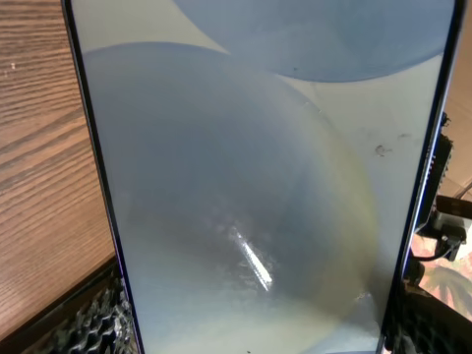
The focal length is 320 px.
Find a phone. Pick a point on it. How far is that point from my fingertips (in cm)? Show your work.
Where the fingertips would meet: at (260, 290), depth ~ 9.5 cm
Phone: at (264, 101), depth ~ 6.8 cm
Forward = object depth - fingertip depth = 6.8 - 9.5 = -2.7 cm
Right of the fingertips ~ 0.1 cm
Down from the fingertips ~ -5.0 cm
Distance = sqrt(forward**2 + right**2 + down**2) = sqrt((-2.7)**2 + 0.1**2 + (-5.0)**2) = 5.7 cm
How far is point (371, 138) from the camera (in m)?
0.070
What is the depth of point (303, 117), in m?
0.069
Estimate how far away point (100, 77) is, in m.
0.066
